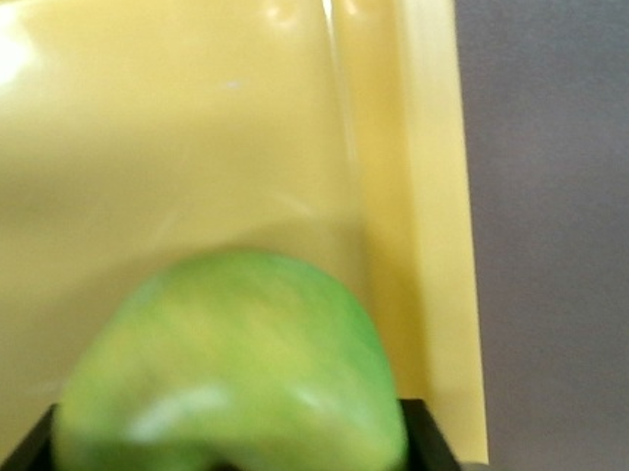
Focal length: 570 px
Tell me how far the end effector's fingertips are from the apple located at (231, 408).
Estimated at 63 mm.

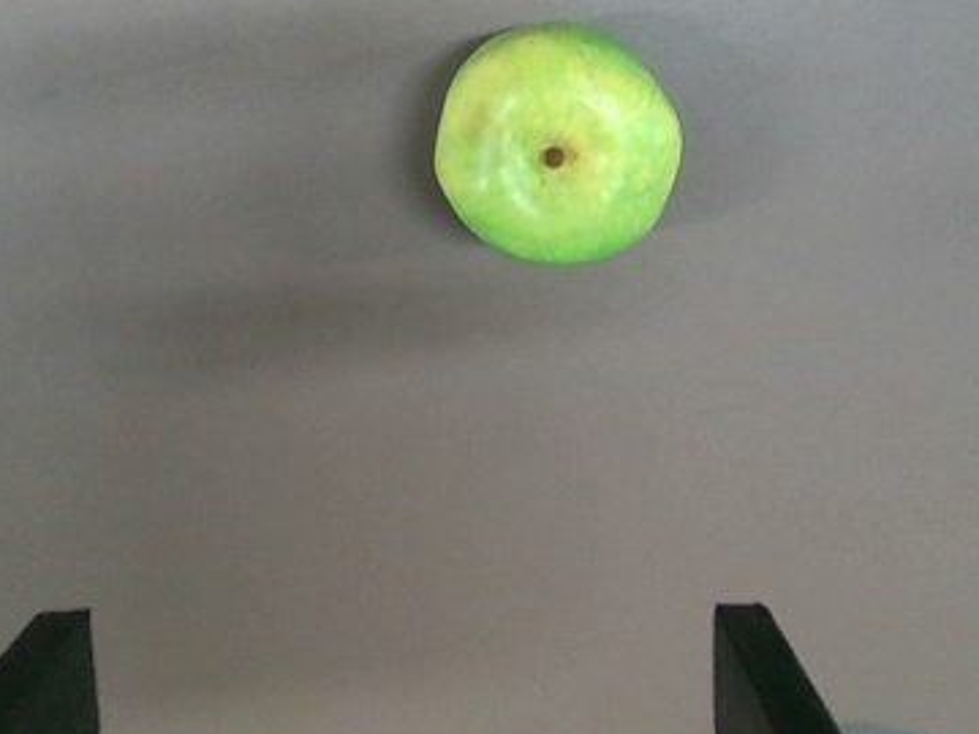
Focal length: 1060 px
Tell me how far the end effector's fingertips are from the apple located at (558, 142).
Estimated at 191 mm.

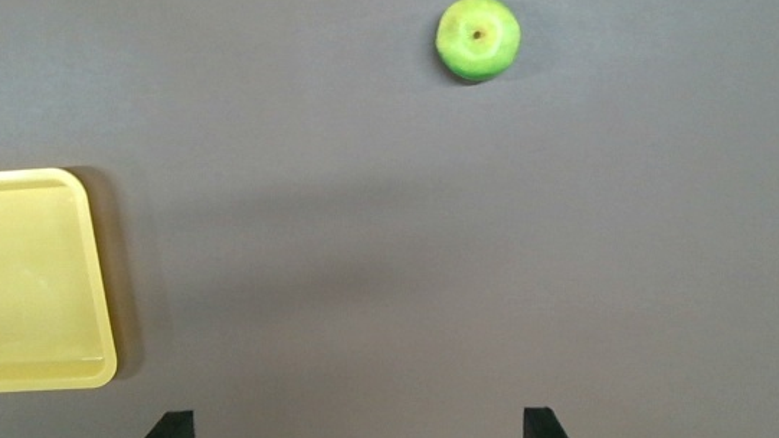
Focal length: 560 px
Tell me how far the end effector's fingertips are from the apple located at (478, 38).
Estimated at 433 mm.

